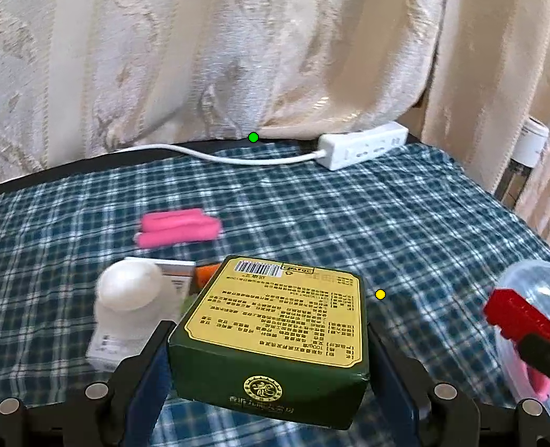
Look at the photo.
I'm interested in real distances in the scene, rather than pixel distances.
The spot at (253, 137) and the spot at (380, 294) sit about 31.5 cm from each other.
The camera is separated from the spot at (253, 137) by 48.5 cm.
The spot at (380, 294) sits 27.1 cm from the camera.
